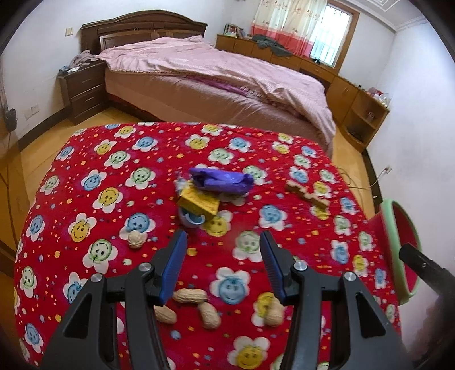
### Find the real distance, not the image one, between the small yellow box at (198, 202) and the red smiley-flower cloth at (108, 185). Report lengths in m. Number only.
0.129

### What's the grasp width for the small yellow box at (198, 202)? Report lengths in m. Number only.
0.027

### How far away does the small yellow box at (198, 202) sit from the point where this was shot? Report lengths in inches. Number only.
7.0

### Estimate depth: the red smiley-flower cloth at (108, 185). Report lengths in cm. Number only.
19.3

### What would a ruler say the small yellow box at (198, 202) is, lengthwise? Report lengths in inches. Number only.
1.7

